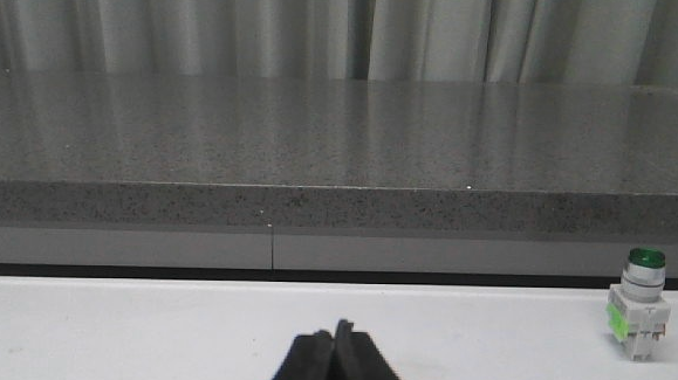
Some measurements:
Along whichever side is longest, how long is the green-capped white push-button switch? In mm, please.
=> 86 millimeters
